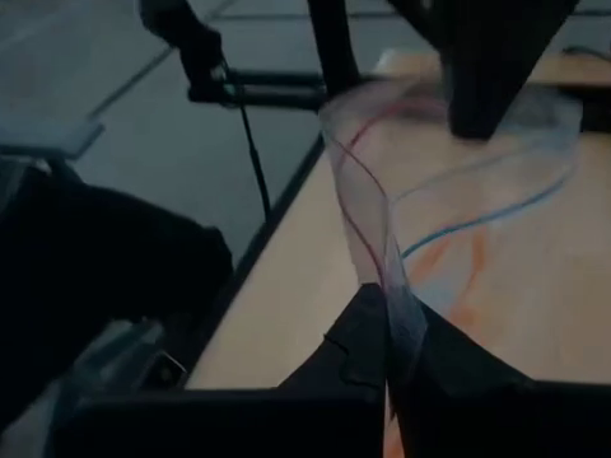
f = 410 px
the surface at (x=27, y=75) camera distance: 2892 millimetres.
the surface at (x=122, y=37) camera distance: 3031 millimetres.
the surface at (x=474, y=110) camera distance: 148 millimetres.
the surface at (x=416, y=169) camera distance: 481 millimetres.
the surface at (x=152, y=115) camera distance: 2228 millimetres.
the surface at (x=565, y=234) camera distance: 375 millimetres.
